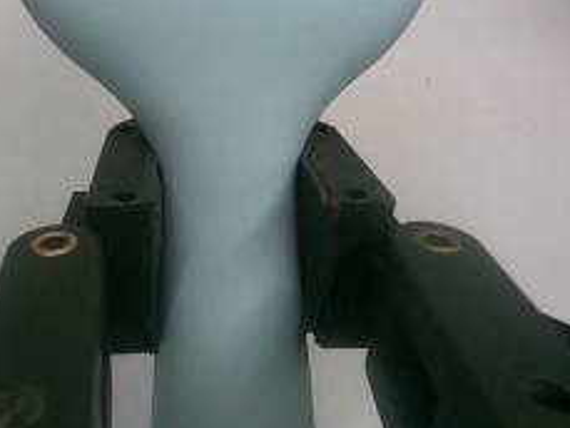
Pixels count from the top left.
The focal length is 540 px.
From the lens, pixel x=509, y=302 is about 7.0 cm away.
Straight-line distance, pixel x=509, y=302 to pixel x=446, y=347: 1.2 cm.
In camera coordinates, pixel x=352, y=339 has a depth of 8.8 cm.
The z-distance from the camera to pixel x=464, y=282 is 7.3 cm.
